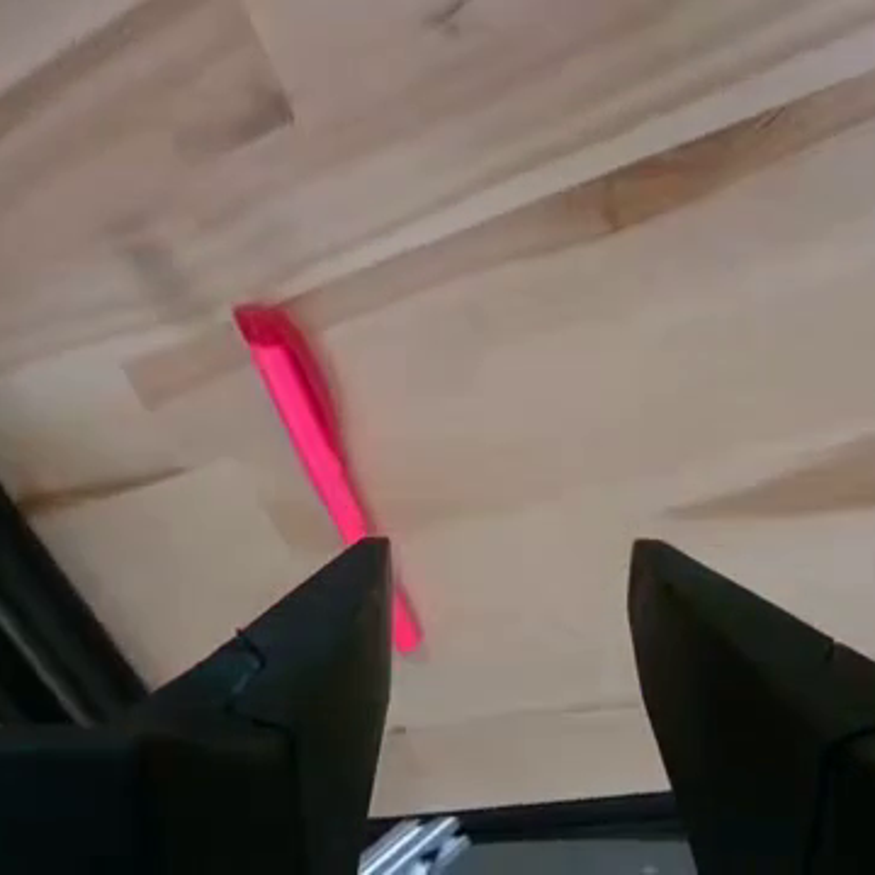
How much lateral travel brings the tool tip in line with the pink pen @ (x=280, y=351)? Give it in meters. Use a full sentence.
Taken left-right from the claw, the pink pen @ (x=280, y=351) is located 0.062 meters left.
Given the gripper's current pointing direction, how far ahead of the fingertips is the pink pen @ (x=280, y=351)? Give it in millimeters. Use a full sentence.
Depth-wise, along the approach, the pink pen @ (x=280, y=351) lies in front of the fingers by 138 millimeters.
